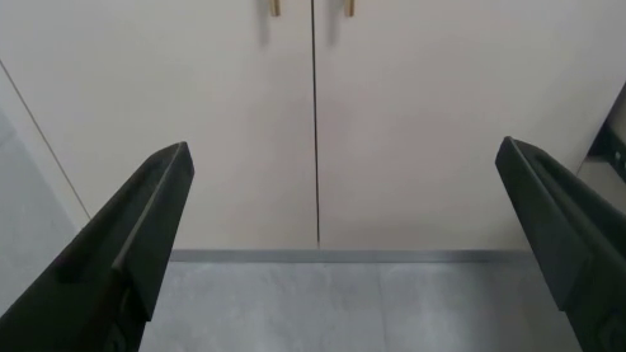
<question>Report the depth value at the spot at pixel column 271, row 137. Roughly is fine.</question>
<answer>about 614 mm</answer>
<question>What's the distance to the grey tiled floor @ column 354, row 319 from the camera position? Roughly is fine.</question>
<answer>about 827 mm</answer>
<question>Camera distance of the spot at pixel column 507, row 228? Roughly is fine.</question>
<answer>about 755 mm</answer>
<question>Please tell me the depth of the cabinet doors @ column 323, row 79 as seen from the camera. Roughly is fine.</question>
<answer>about 544 mm</answer>
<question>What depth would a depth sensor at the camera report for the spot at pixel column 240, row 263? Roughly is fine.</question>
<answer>about 922 mm</answer>
